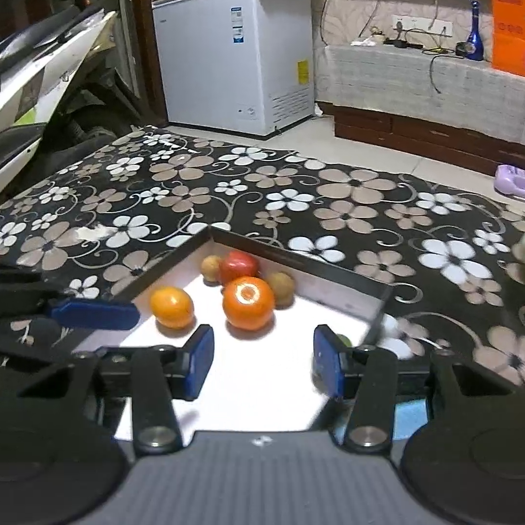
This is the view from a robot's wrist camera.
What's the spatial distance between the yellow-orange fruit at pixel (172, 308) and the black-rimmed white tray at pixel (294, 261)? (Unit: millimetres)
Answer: I get 102 mm.
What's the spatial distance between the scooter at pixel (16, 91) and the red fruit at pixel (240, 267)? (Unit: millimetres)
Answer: I get 1004 mm.
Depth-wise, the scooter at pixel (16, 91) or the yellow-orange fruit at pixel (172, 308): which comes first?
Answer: the yellow-orange fruit
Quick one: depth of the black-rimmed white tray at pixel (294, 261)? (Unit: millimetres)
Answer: I'd estimate 284 mm.
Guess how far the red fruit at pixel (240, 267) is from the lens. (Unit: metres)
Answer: It's roughly 0.291 m from the lens.
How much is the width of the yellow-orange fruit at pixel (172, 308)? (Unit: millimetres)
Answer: 33 mm or so.
